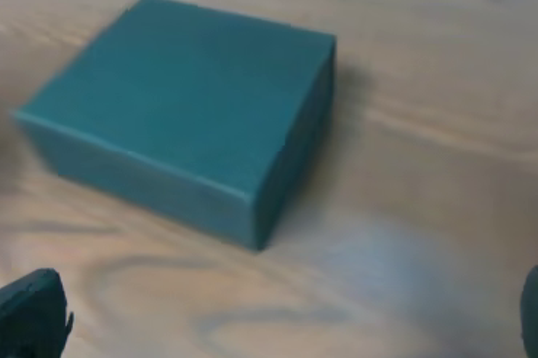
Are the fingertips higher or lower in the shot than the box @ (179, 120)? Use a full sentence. In the shot, the fingertips appear lower than the box @ (179, 120).
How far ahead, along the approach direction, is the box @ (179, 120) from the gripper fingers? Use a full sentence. In the gripper's forward direction, the gap from the tips to the box @ (179, 120) measures 25 cm.
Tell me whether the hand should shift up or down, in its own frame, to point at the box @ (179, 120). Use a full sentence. To aim directly at the box @ (179, 120), the end effector must shift, in its own frame, down.
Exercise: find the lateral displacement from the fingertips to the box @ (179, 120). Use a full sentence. Taken left-right from the claw, the box @ (179, 120) is located 8 cm to the left.
